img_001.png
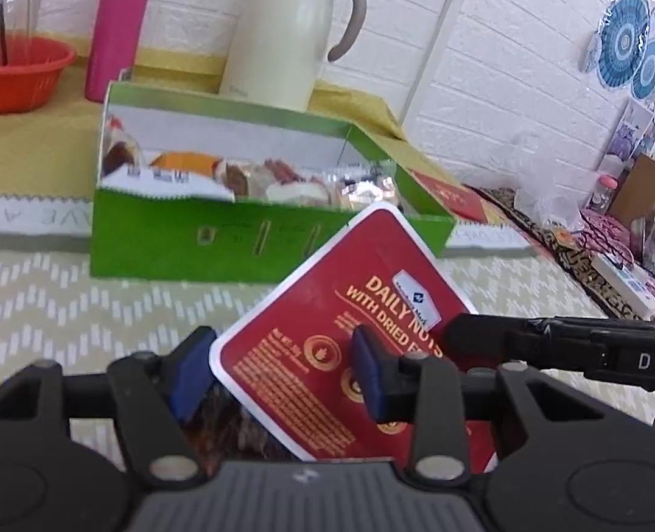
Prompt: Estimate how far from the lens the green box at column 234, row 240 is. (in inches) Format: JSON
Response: {"value_in": 11.6}

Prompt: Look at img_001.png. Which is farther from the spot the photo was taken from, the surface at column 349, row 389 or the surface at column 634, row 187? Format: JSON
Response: {"value": "surface at column 634, row 187"}

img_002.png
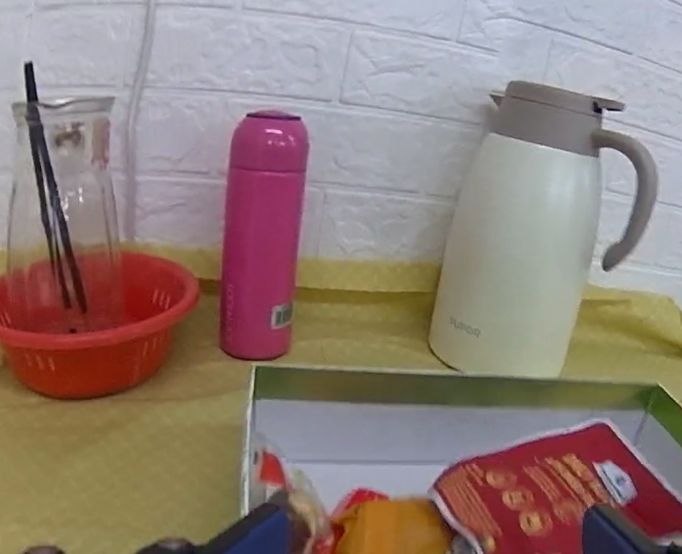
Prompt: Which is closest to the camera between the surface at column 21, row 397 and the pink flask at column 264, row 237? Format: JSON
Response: {"value": "surface at column 21, row 397"}

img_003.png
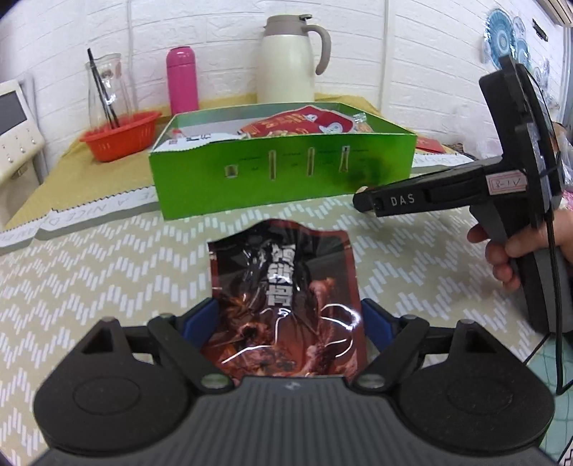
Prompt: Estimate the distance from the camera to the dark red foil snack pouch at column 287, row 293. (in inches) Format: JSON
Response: {"value_in": 5.8}

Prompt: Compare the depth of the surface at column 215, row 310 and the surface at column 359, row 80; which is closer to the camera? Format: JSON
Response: {"value": "surface at column 215, row 310"}

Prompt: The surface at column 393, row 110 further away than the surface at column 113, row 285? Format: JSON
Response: {"value": true}

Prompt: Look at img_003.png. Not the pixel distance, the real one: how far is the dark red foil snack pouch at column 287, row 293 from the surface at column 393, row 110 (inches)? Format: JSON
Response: {"value_in": 31.4}

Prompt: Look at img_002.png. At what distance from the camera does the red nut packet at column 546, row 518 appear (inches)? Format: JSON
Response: {"value_in": 9.7}

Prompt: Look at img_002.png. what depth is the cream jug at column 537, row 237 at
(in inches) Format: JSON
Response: {"value_in": 18.7}

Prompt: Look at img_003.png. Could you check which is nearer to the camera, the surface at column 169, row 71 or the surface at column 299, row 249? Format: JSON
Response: {"value": "surface at column 299, row 249"}

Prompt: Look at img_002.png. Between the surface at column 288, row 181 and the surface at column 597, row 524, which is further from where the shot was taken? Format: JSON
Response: {"value": "surface at column 288, row 181"}

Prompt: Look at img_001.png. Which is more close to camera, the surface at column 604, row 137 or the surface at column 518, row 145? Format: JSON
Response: {"value": "surface at column 518, row 145"}

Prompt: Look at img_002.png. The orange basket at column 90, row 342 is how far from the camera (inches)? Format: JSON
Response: {"value_in": 14.6}

